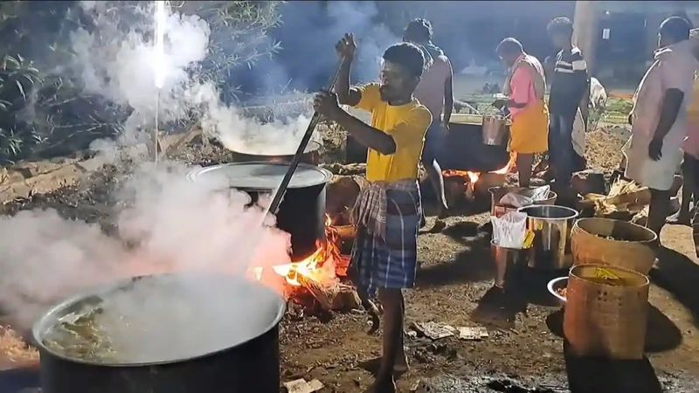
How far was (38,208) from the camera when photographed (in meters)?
6.80

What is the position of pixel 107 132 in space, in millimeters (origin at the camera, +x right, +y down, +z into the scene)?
(-3614, -957, 9602)

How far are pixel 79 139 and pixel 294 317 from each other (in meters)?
6.00

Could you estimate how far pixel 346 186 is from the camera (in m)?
6.60

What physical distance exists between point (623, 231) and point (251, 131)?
4390 millimetres

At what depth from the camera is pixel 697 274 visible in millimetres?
5828

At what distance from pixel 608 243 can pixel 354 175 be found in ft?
12.0

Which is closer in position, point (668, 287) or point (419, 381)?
point (419, 381)

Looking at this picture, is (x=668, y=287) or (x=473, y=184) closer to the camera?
(x=668, y=287)

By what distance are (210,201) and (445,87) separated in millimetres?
3285

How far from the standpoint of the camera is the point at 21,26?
8562mm

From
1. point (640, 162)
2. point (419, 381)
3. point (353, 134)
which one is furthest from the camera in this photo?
point (640, 162)

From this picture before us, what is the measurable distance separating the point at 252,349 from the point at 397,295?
1.31m

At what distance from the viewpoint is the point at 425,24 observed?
6816 mm

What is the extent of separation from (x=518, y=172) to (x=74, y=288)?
4912 millimetres

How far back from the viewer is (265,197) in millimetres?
4762

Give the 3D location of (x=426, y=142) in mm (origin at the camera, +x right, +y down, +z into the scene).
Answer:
(853, -593, 7109)

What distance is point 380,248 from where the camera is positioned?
12.0 feet

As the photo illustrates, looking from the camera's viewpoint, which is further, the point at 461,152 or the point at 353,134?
the point at 461,152

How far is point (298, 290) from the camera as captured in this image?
5000 mm

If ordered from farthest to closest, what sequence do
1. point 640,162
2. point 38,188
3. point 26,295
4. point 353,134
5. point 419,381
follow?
point 38,188 → point 640,162 → point 26,295 → point 419,381 → point 353,134

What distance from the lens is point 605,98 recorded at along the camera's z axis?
35.5ft

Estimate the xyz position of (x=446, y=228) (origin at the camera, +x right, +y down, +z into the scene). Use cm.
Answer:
(106, 35, 707)
